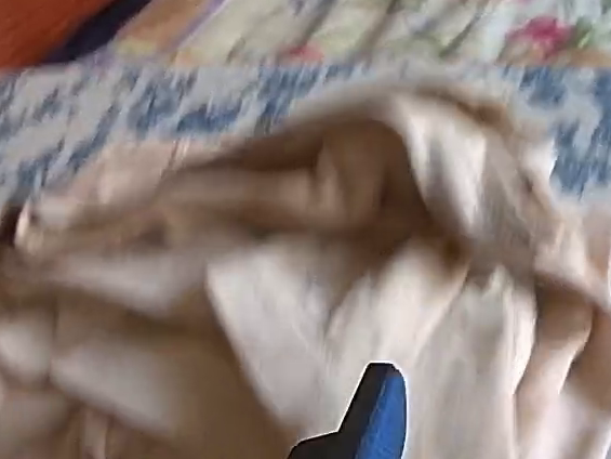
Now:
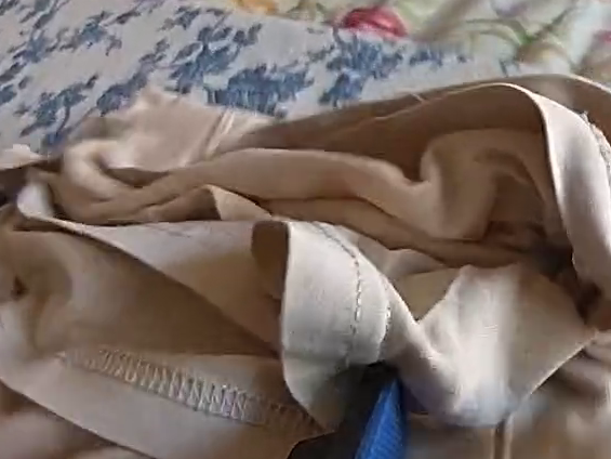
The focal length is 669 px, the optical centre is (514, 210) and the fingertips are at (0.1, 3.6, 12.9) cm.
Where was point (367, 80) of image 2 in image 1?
[291, 104]
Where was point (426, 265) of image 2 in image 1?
[342, 248]
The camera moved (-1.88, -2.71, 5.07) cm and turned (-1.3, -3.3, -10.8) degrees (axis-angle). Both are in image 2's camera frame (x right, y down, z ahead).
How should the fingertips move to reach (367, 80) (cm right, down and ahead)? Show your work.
In image 1: (291, 104)
Lens distortion: too large to triangulate
Depth by eye ≈ 29.6 cm
Right of the camera ≈ -6.7 cm
Down from the camera ≈ -5.9 cm
Offset = (right, down, depth) − fingertips = (-6.7, -5.9, 29.6) − (0.1, 3.6, 12.9) = (-6.8, -9.5, 16.7) cm
Between the fingers? no
